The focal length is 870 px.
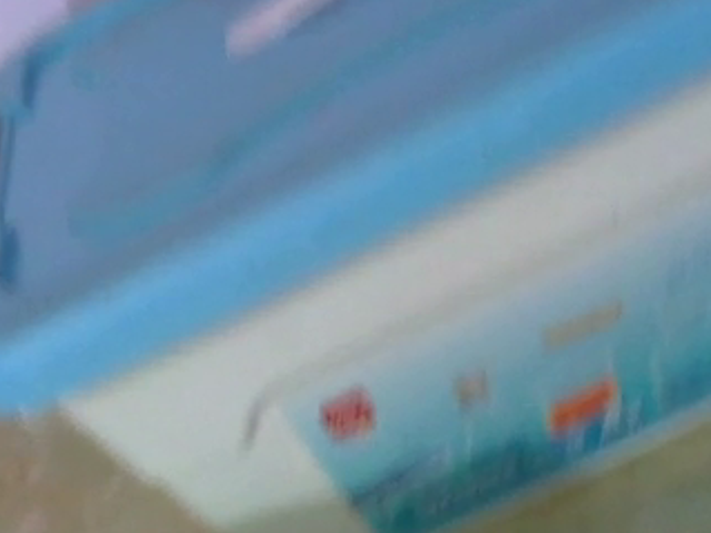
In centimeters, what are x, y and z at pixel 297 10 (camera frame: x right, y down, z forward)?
(-1.9, -8.4, 29.6)

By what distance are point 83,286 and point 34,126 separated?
12.8cm

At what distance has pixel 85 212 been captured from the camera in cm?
25.1

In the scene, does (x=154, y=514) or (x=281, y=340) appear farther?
(x=154, y=514)

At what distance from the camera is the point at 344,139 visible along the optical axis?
220mm

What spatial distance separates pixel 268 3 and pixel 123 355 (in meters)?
0.150

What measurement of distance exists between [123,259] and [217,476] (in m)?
0.085

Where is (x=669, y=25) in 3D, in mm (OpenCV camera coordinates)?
(72, -55, 206)

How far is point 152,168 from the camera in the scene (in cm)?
25.4

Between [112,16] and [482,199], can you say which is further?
[112,16]

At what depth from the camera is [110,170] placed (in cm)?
26.5

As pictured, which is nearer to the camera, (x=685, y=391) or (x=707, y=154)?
(x=707, y=154)

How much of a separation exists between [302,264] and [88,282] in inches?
2.16

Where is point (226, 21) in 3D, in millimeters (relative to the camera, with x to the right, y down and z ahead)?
(-46, -87, 319)

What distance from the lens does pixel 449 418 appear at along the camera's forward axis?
0.280 metres

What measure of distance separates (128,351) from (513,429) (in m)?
0.139

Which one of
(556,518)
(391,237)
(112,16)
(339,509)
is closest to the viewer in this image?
(391,237)

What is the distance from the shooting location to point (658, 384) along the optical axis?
0.979 feet

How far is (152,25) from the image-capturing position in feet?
1.143

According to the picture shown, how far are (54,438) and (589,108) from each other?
0.379 meters

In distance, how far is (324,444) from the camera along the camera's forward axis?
27.2 centimetres

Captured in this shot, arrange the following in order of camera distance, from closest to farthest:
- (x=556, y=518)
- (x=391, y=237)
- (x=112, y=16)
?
(x=391, y=237), (x=556, y=518), (x=112, y=16)

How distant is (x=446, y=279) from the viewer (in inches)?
9.54
